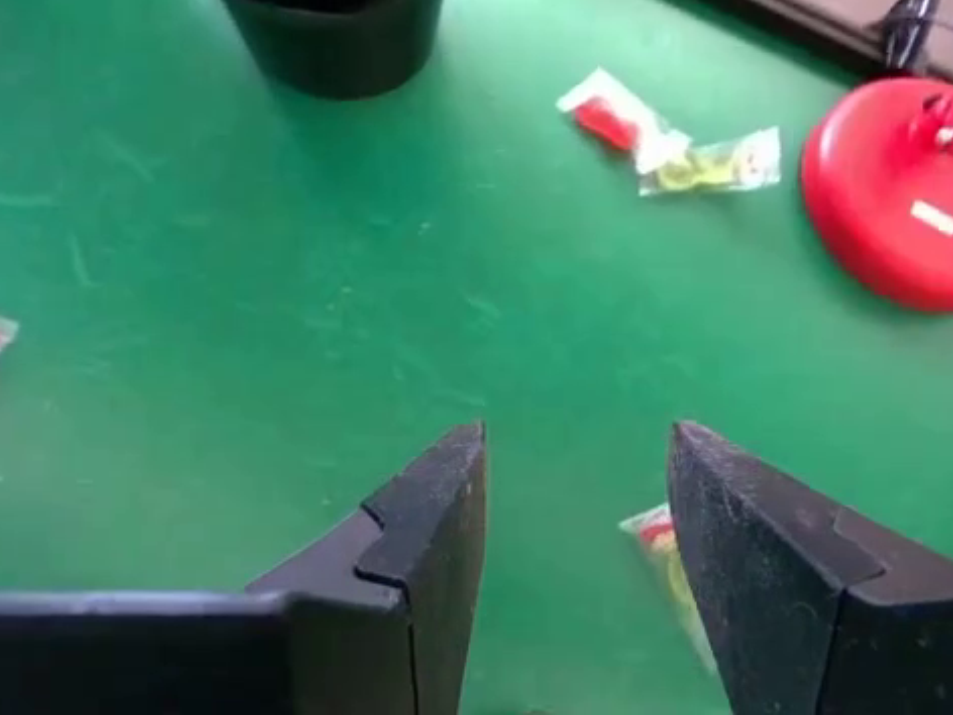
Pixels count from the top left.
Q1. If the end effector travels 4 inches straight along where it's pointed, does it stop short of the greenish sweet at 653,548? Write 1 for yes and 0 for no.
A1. 1

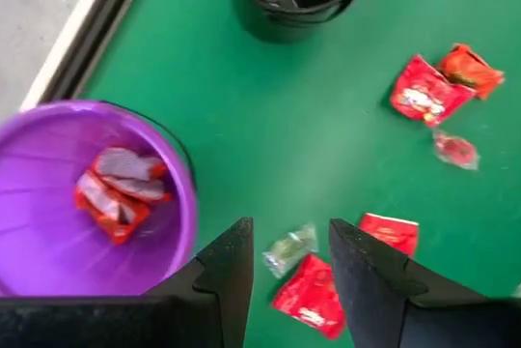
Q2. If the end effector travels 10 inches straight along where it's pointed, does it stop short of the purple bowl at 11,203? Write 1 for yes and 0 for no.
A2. 0

